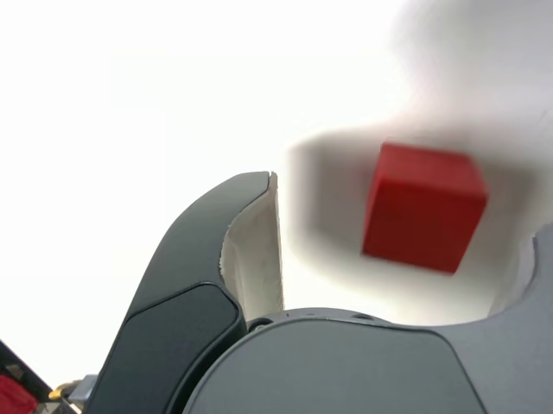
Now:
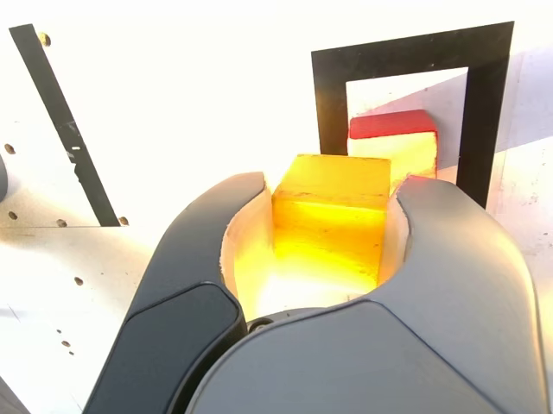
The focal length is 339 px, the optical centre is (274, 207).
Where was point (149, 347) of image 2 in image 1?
on the gripper
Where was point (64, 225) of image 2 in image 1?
out of view
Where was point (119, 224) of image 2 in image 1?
out of view
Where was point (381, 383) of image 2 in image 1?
out of view
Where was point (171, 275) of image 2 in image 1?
on the gripper
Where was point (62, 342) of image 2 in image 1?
out of view
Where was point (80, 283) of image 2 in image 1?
out of view
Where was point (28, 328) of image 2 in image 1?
out of view
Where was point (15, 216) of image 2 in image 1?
out of view
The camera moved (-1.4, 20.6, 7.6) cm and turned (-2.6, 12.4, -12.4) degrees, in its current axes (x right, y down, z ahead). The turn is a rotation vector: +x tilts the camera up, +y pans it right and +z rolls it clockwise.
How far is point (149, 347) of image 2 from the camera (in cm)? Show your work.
In image 1: it moves with the camera, so can't triangulate
Depth by eye ≈ 6.4 cm
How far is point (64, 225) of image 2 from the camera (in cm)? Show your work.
In image 1: out of view, so can't triangulate
Depth by eye ≈ 29.3 cm
